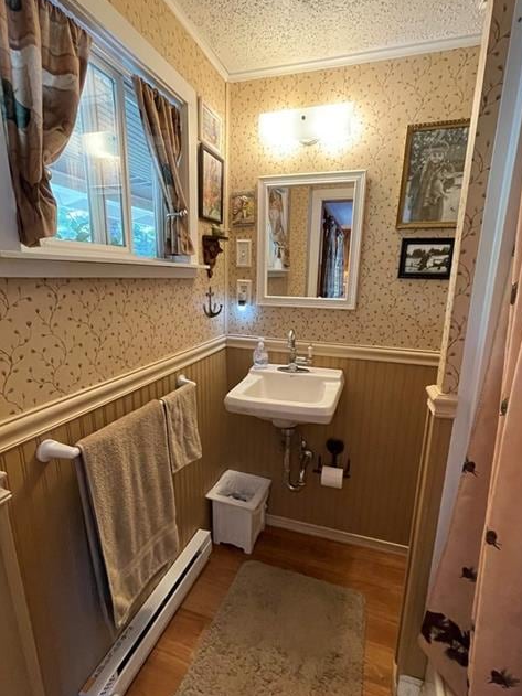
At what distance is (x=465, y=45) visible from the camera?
1450 mm

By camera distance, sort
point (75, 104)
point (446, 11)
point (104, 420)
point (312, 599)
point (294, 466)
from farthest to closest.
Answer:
1. point (294, 466)
2. point (312, 599)
3. point (446, 11)
4. point (104, 420)
5. point (75, 104)

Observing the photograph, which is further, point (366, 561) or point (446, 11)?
point (366, 561)

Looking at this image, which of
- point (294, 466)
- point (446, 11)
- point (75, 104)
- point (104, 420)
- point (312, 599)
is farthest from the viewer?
point (294, 466)

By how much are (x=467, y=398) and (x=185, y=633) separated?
148 cm

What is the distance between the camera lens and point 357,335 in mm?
1766

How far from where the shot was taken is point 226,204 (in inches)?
73.0

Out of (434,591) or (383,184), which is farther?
(383,184)

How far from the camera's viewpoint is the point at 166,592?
1.42 meters

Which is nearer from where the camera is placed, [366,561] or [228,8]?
[228,8]

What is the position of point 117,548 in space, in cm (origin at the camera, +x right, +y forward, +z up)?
(-47, 108, -66)

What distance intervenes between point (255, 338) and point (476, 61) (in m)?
1.52

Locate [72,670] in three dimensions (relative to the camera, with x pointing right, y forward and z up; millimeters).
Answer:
(-601, 1039, -1030)

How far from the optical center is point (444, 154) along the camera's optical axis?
5.01 ft

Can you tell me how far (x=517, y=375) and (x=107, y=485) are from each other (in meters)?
1.09

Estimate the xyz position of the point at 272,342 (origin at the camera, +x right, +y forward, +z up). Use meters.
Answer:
(0.06, 1.90, 0.02)

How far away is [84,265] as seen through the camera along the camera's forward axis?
0.99 metres

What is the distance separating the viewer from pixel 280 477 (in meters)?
2.02

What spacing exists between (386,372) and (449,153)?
1.00 metres

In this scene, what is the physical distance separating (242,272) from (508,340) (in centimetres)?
140

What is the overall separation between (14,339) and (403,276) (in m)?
1.55

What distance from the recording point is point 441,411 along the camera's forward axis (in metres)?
0.98

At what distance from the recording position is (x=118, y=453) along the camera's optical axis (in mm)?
1067
